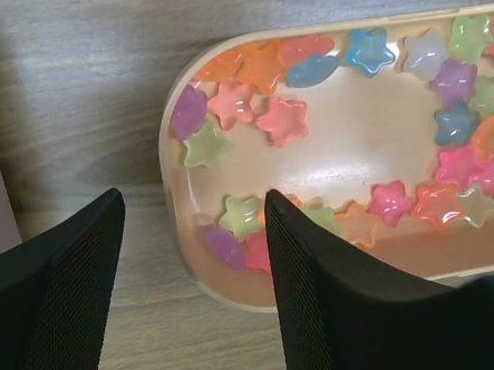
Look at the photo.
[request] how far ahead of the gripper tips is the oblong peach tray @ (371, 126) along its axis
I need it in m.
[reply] 0.051 m.
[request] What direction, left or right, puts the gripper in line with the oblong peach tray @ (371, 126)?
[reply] Right.
